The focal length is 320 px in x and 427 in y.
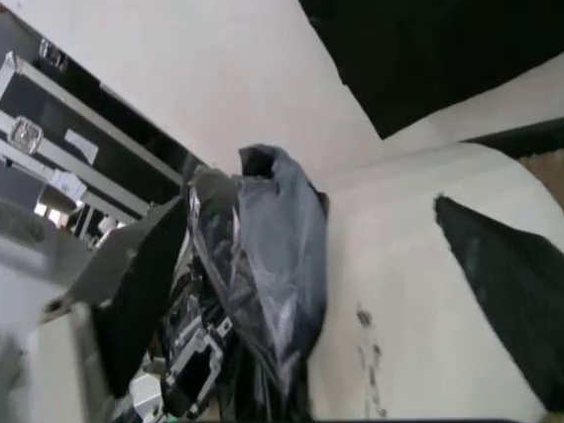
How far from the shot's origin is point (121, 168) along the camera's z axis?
1185 mm

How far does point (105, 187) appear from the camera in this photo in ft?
3.797

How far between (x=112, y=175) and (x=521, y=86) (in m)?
1.202

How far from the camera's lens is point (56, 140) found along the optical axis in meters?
1.047

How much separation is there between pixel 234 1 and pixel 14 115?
2.935ft

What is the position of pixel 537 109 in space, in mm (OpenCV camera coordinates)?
(386, -115, 481)

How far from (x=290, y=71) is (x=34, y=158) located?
926 mm

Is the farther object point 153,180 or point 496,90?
point 153,180

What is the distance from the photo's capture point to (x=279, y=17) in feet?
1.650

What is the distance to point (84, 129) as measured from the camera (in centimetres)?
109.5

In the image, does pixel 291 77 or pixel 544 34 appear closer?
pixel 544 34

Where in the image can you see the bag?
(276, 263)

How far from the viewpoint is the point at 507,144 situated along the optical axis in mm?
537

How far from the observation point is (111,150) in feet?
3.792

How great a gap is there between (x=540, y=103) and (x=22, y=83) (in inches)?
51.87

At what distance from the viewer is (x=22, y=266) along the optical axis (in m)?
1.347

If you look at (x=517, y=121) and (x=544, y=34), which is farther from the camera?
(x=517, y=121)

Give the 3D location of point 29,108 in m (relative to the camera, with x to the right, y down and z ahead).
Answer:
(-0.805, -0.246, 0.998)
